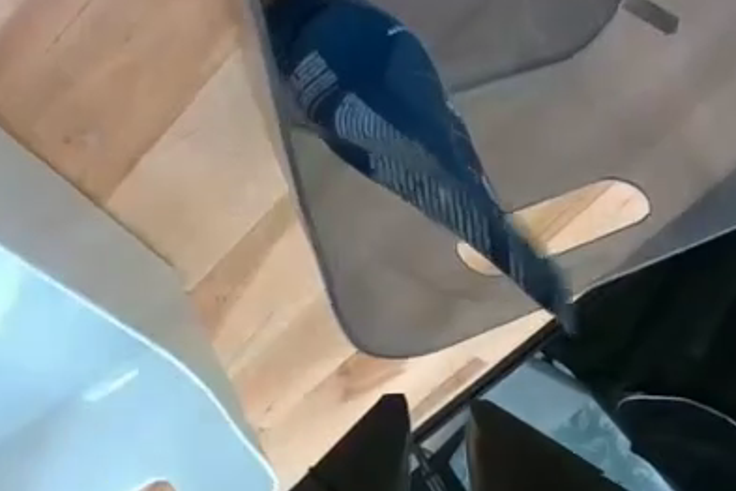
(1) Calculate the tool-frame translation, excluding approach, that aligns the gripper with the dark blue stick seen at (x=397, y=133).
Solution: The alignment correction needed for the dark blue stick seen at (x=397, y=133) in the gripper's own frame is 0.7 centimetres to the left and 4.9 centimetres up.
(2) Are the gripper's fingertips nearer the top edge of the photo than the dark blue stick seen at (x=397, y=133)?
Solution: No.
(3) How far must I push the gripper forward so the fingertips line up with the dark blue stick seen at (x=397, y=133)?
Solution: Only counting the approach direction, the dark blue stick seen at (x=397, y=133) is forward of the fingertip plane by 2.3 centimetres.
